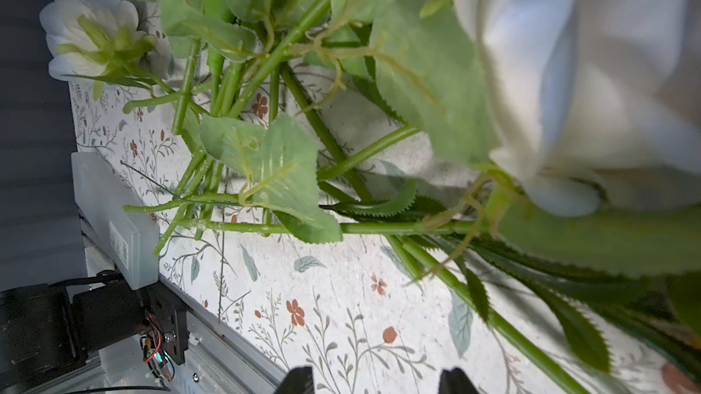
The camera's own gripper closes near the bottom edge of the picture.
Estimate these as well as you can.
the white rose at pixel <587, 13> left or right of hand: Right
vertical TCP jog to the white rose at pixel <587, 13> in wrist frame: Up by 0.088 m
